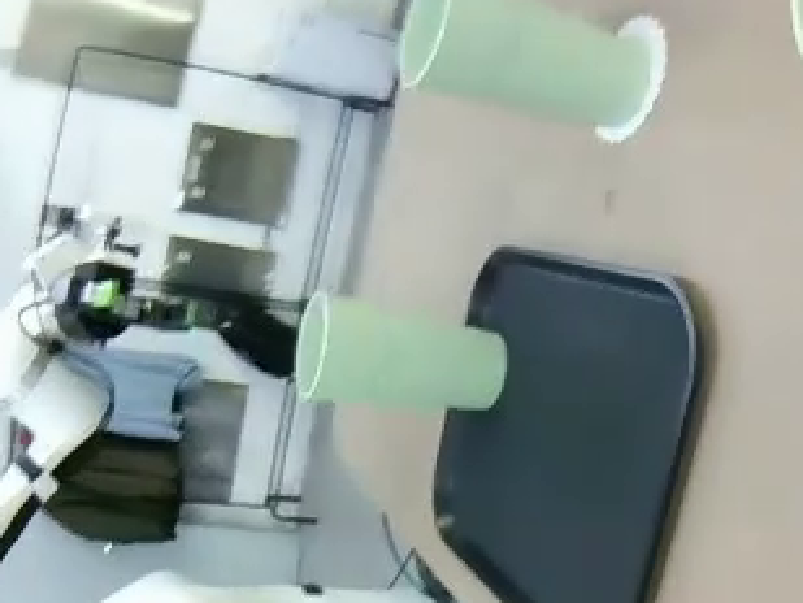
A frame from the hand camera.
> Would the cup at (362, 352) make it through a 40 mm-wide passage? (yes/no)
No.
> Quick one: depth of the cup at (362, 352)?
Approximately 701 mm.
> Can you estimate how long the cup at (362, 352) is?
Approximately 170 mm.
